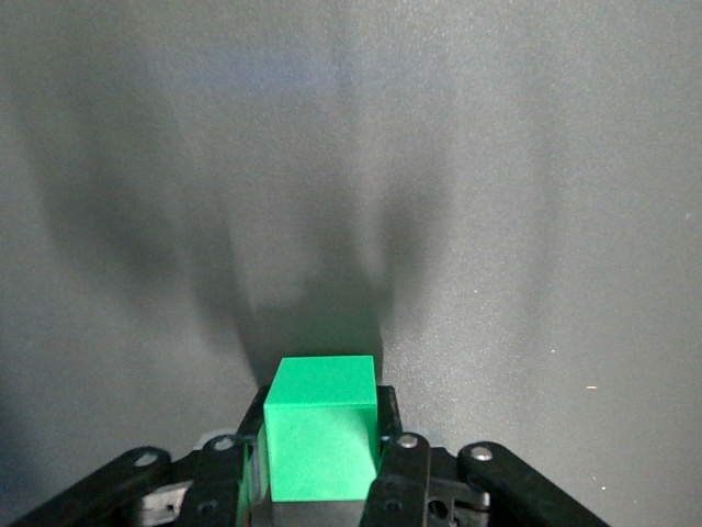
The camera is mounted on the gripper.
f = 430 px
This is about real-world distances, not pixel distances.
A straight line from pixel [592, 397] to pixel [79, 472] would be 217 millimetres long.
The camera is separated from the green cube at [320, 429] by 130 millimetres.
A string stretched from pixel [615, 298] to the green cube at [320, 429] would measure 116 millimetres.
